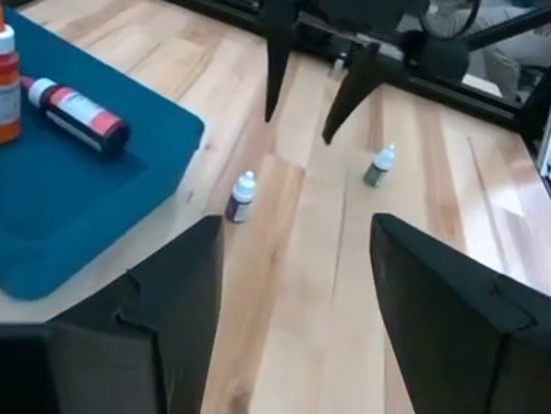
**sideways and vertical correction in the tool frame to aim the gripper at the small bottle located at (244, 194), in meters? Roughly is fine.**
left: 0.02, then down: 0.11

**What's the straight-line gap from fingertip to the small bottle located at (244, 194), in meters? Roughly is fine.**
0.28

